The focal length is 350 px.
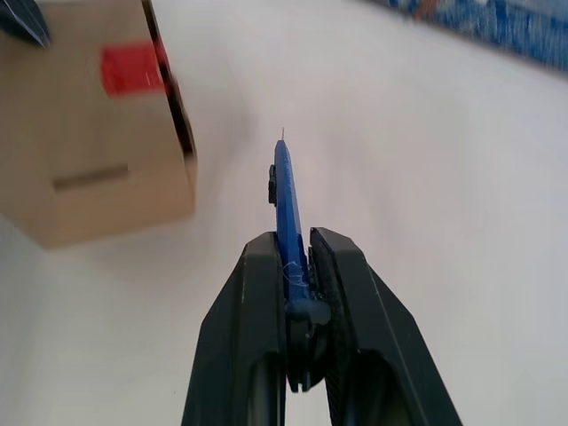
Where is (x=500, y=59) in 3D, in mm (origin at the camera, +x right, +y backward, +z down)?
(237, -364, -163)

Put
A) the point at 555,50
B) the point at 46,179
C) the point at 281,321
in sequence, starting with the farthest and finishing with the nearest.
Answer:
the point at 555,50, the point at 46,179, the point at 281,321

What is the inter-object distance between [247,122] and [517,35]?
0.300 meters

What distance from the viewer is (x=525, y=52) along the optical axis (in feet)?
1.165

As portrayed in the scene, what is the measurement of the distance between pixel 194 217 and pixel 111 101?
0.083m

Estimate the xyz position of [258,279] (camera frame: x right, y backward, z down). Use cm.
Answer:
(-0.4, -6.9, 1.3)

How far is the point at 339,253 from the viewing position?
7.5 centimetres

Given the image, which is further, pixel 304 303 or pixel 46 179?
pixel 46 179

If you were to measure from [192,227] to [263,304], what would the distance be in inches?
6.69

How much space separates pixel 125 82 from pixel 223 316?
17.9cm

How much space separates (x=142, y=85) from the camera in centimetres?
19.8

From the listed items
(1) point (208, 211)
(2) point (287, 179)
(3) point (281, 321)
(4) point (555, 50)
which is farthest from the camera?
(4) point (555, 50)

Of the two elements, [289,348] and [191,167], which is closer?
[289,348]

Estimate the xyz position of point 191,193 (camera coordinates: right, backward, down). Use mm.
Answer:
(-50, -206, -12)

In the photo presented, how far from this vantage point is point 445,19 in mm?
358

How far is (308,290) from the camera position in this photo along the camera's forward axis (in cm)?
7.3

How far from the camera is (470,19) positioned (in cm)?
35.3

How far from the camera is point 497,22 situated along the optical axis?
350mm

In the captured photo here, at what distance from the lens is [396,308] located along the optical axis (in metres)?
0.065

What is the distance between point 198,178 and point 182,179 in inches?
2.07

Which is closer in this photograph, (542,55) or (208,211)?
(208,211)

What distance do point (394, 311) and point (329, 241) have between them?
2.2 cm

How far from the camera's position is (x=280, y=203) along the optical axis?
10.0cm
